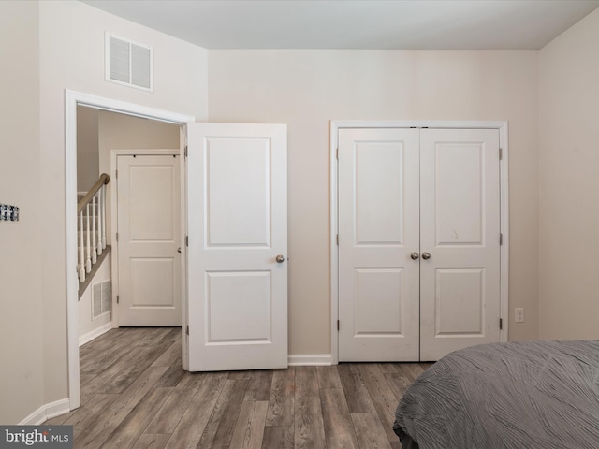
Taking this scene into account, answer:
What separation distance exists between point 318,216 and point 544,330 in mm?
2119

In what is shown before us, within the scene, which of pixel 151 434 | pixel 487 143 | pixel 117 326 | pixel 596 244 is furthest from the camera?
pixel 117 326

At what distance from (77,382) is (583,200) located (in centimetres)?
372

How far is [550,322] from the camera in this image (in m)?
2.94

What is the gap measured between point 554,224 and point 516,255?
15.0 inches

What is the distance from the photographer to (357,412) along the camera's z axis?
7.41 ft

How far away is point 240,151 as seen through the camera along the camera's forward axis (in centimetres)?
289

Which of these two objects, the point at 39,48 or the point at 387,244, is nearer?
the point at 39,48

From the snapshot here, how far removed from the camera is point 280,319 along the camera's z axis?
2.94m

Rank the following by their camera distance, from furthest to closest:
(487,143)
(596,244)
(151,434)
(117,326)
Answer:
(117,326), (487,143), (596,244), (151,434)

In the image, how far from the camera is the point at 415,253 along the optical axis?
3.05m

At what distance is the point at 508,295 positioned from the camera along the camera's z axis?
120 inches

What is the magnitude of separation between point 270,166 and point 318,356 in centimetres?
164

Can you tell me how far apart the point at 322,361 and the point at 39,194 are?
7.83ft

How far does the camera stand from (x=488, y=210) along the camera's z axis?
3045mm

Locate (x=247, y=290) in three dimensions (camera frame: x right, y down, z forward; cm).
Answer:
(-42, 54, 292)

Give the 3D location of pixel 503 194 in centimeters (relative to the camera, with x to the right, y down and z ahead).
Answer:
(172, -26, 304)

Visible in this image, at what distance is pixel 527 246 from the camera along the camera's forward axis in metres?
3.06

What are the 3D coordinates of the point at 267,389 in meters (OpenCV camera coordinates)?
(-0.23, 1.19, 2.58)

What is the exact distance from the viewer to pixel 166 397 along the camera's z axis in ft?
8.09

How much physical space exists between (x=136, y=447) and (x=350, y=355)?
1739mm

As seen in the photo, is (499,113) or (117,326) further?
(117,326)

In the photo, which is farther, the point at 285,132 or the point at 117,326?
the point at 117,326
